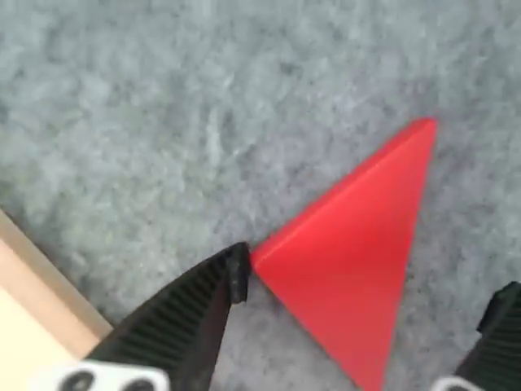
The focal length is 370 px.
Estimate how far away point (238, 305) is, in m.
0.122
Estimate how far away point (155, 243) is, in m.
0.113
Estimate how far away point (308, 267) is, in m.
0.112
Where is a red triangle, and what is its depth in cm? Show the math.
Position in the image: (334, 265)
Edge pixels: (280, 230), (407, 256)
Span in the image = √((407 - 280)² + (256 - 230)²) = 130 px
Actual span ≈ 4.0 cm
Distance = focal length × actual span / span in the image = 370 × 4.0 / 130 = 11.4 cm
